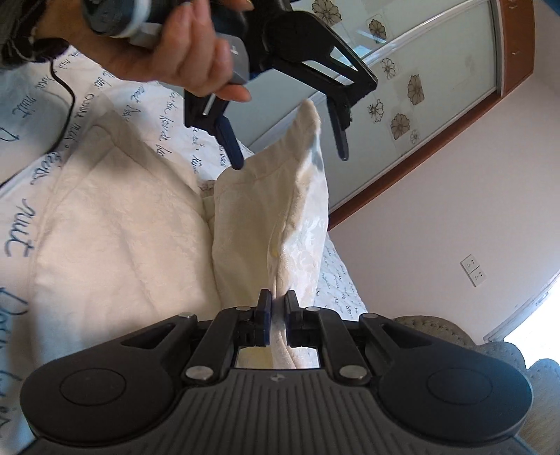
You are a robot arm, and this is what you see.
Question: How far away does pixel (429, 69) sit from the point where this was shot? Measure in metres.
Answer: about 0.964 metres

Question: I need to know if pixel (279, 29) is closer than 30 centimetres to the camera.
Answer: yes

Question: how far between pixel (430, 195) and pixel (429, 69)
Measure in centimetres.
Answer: about 75.4 centimetres

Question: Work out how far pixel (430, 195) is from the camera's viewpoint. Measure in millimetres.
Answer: about 1396 millimetres

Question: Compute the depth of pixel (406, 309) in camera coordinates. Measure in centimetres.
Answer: about 130.4 centimetres

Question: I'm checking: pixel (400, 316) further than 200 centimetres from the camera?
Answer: no

